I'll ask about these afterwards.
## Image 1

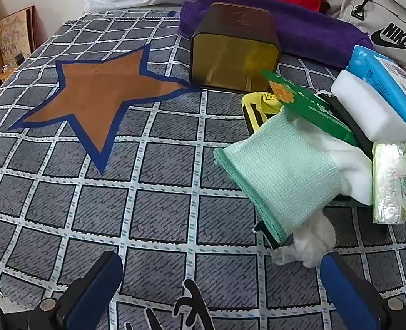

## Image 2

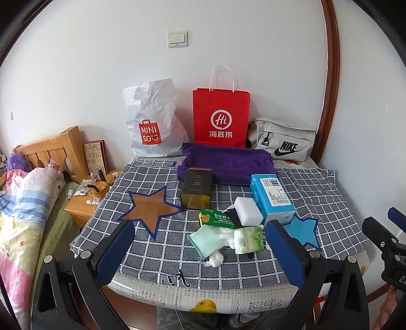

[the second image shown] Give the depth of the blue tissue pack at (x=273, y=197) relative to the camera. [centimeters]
~38.9 cm

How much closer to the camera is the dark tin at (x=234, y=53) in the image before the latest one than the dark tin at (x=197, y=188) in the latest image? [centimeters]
21.5 cm

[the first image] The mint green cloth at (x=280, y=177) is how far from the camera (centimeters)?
~13.4 cm

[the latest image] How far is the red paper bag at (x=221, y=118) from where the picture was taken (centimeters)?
~59.3 cm

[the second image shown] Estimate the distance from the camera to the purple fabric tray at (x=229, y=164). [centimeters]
~60.9 cm

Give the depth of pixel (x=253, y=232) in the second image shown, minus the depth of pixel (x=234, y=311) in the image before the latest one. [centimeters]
20.1 cm

